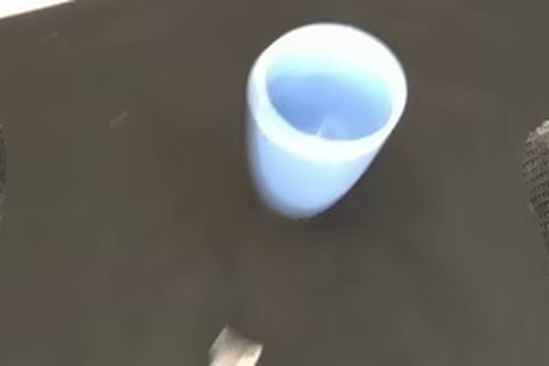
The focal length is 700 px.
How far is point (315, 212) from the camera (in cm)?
42.7
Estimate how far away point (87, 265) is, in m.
0.419
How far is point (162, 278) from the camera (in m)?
0.414
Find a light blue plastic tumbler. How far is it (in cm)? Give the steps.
Pixel: (326, 82)
Edges: (250, 74), (374, 156)
Apparent span = sqrt((374 - 250)^2 + (156 - 74)^2) = 149 px
Real span: about 7.5 cm
Depth = focal length * real span / apparent span = 700 * 7.5 / 149 = 35.2 cm
